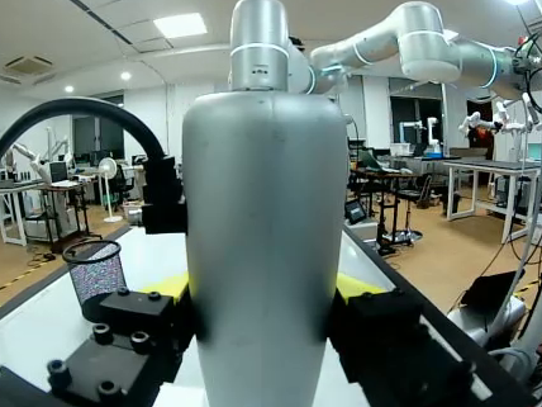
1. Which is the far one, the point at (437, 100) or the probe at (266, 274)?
the point at (437, 100)
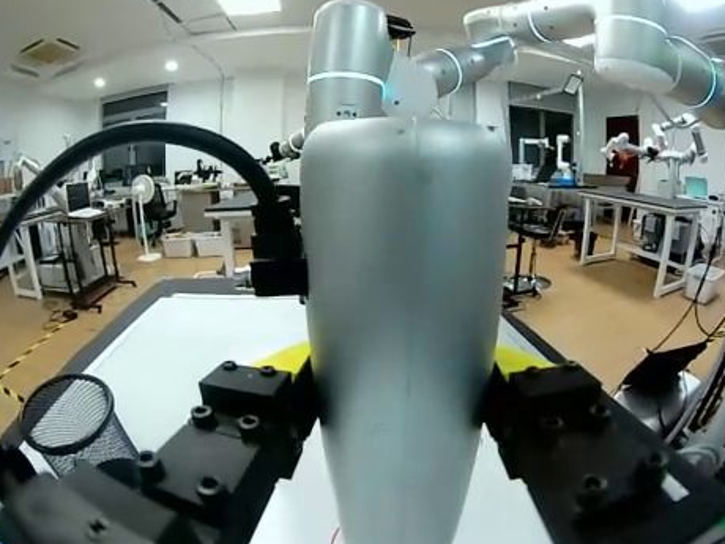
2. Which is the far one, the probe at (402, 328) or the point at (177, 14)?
the point at (177, 14)
